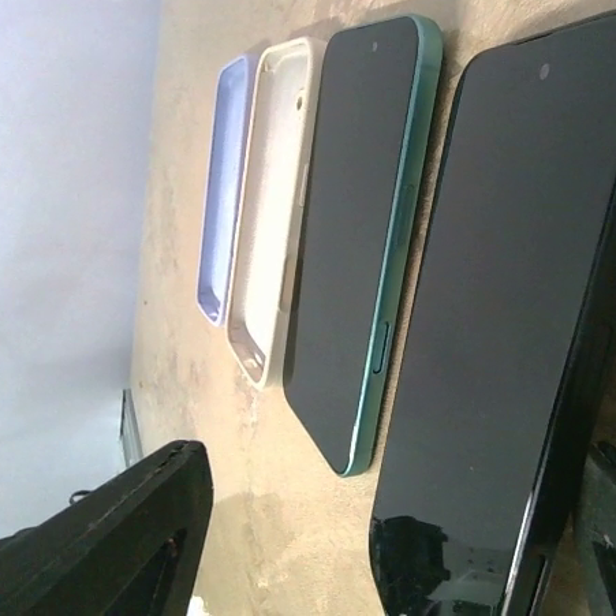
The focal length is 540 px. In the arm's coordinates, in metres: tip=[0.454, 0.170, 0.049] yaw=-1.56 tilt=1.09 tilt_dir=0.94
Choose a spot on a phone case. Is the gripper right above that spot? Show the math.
Phone case: at (287, 75)
Spot straight below the gripper: (483, 457)
Error right in the picture ≈ -0.142 m
Error up in the picture ≈ 0.148 m
Picture right, in the arm's axes = (cos(yaw), sin(yaw)) = (cos(-1.56), sin(-1.56)) = (0.011, -1.000)
Picture up, in the arm's axes = (-sin(yaw), cos(yaw)) = (1.000, 0.011)
Move = error right × picture right + error up × picture up = -0.142 × (0.011, -1.000) + 0.148 × (1.000, 0.011) = (0.146, 0.144) m
New position = tip + move = (0.454, 0.170) + (0.146, 0.144) = (0.600, 0.314) m
Distance to move = √(0.146² + 0.144²) = 0.205 m
Lined up (within 0.02 m)? 0.205 ≥ 0.02, so no
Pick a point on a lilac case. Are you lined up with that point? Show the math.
Lilac case: at (236, 77)
Spot straight below the gripper: (483, 457)
Error right in the picture ≈ -0.217 m
Error up in the picture ≈ 0.179 m
Picture right, in the arm's axes = (cos(yaw), sin(yaw)) = (cos(-1.56), sin(-1.56)) = (0.011, -1.000)
Picture up, in the arm's axes = (-sin(yaw), cos(yaw)) = (1.000, 0.011)
Move = error right × picture right + error up × picture up = -0.217 × (0.011, -1.000) + 0.179 × (1.000, 0.011) = (0.177, 0.219) m
New position = tip + move = (0.454, 0.170) + (0.177, 0.219) = (0.631, 0.389) m
Distance to move = √(0.177² + 0.219²) = 0.282 m
Lined up (within 0.02 m)? 0.282 ≥ 0.02, so no
